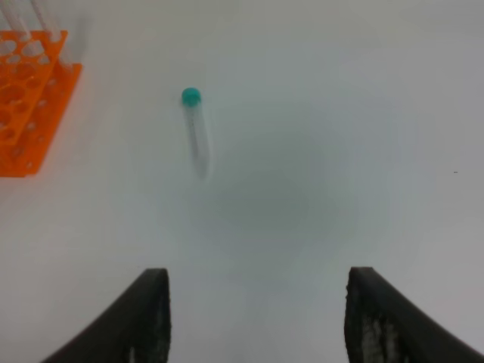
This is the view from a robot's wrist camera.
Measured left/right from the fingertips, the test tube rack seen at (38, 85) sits 8 in left.
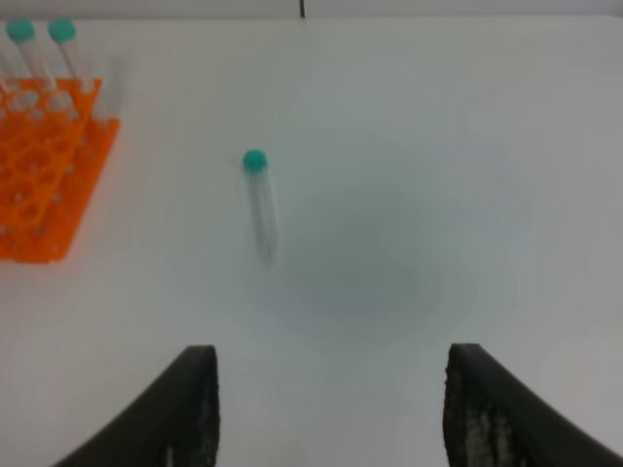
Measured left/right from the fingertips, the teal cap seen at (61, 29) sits 7 in left.
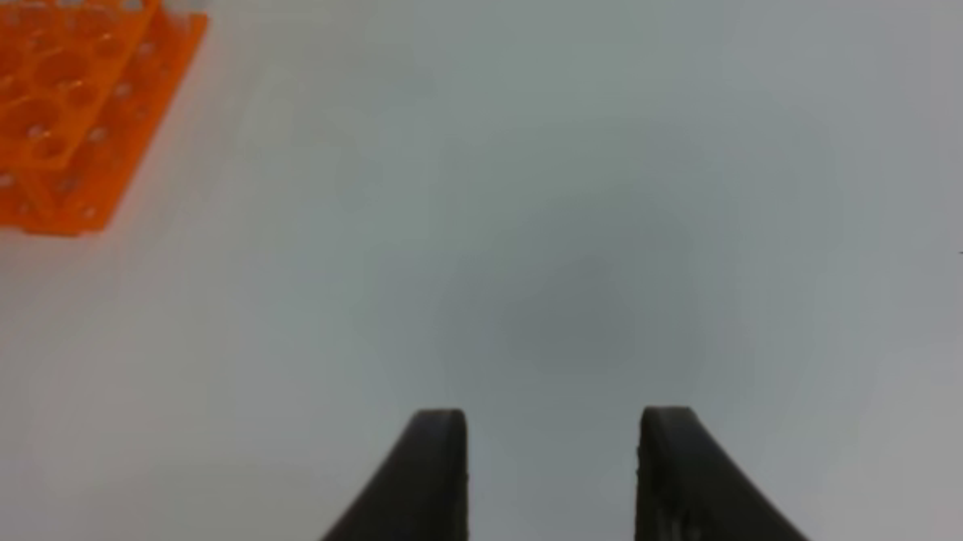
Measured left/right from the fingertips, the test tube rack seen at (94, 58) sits 8 in left.
